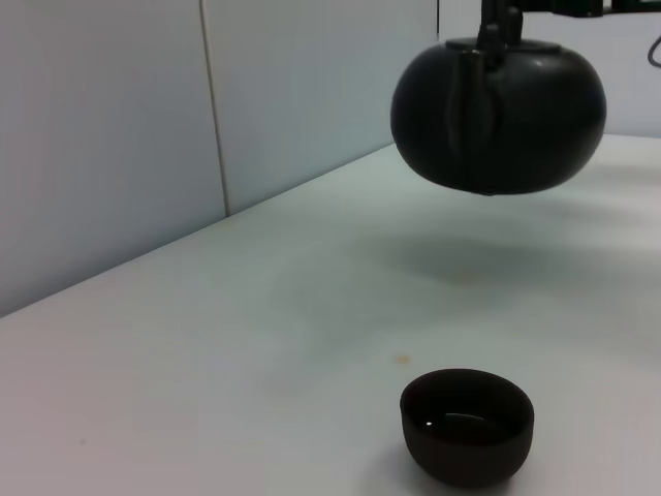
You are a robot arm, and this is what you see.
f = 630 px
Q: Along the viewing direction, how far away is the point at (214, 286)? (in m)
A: 0.422 m
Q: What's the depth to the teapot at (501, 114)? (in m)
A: 0.321 m
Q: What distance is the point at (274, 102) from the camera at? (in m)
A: 0.571 m
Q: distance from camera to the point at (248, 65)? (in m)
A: 0.537 m
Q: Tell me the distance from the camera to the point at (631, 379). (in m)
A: 0.300 m
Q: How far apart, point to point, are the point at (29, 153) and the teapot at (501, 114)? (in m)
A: 0.289 m
